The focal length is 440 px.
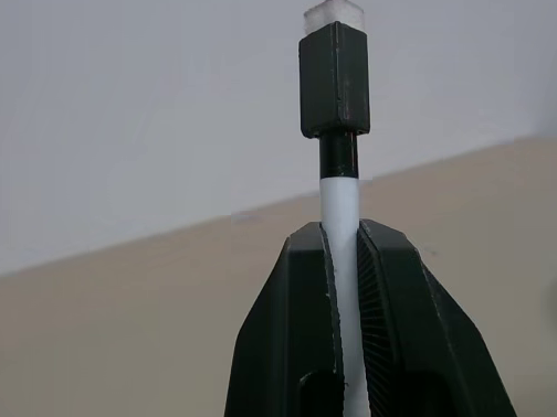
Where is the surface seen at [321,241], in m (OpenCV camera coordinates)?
(0.008, 0.006, 0.084)

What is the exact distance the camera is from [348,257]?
0.294 ft

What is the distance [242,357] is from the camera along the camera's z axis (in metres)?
0.063

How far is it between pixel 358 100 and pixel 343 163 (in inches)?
0.57

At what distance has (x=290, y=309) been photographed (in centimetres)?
6.5

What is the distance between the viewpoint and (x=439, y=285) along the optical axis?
0.227 ft

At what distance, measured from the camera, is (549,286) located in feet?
1.273

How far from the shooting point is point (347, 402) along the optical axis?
8.3 cm

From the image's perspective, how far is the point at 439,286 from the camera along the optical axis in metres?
0.069

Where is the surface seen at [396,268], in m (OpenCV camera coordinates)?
(0.019, 0.010, 0.070)

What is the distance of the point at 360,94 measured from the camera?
96 mm

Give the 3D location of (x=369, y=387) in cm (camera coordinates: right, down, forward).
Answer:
(1.5, 3.0, 7.3)

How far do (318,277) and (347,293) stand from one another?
0.021 metres

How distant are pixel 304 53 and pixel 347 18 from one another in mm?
12

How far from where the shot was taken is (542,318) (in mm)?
352

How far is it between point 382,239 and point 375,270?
0.036 ft
